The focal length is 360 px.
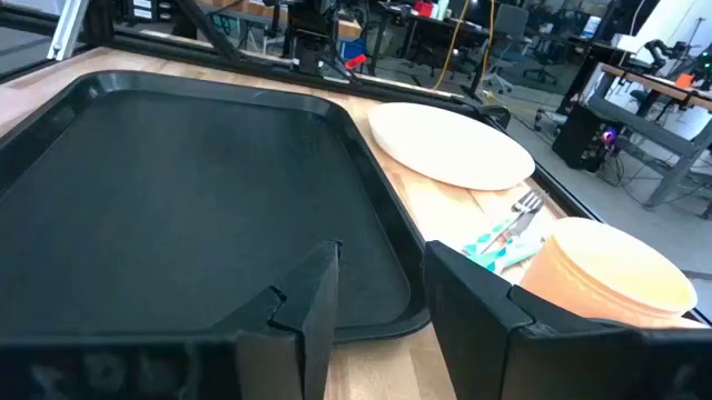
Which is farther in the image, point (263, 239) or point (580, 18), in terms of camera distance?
point (580, 18)

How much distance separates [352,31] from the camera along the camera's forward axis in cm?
161.8

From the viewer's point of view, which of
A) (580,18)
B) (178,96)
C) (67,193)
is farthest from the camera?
(580,18)

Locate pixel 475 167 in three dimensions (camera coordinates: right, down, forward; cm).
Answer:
(18.1, -4.8, 53.8)

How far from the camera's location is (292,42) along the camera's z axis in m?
0.718

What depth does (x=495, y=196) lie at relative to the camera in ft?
1.565

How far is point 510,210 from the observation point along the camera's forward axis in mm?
452

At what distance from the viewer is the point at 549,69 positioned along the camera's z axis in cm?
477.6

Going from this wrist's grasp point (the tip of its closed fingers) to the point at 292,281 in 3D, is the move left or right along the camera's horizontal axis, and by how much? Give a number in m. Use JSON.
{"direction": "left", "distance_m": 0.024}

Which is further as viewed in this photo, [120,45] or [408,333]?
[120,45]

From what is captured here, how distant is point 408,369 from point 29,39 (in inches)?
29.69

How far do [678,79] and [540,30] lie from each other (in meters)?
2.182

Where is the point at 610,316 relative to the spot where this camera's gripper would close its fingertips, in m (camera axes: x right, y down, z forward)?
(0.140, 0.050, 0.100)

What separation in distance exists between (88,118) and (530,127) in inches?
162.71

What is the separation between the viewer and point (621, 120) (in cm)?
285.8

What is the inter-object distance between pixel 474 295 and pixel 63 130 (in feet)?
1.492

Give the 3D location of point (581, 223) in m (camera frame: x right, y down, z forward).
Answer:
(0.167, 0.018, 0.263)

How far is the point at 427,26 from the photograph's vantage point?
431.8 centimetres

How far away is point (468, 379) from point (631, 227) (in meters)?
2.985

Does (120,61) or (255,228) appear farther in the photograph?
(120,61)

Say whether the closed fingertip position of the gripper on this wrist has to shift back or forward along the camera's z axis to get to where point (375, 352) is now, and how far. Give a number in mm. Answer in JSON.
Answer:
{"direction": "forward", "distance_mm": 129}

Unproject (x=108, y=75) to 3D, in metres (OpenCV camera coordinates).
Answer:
(-0.327, -0.166, 0.478)

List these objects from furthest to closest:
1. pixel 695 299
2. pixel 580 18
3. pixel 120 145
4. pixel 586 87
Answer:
pixel 580 18 > pixel 586 87 > pixel 120 145 > pixel 695 299

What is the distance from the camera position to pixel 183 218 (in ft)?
1.000

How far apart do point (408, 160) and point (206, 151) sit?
25.2 centimetres

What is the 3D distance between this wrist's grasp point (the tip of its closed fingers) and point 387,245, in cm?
22.9

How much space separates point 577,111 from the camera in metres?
3.141
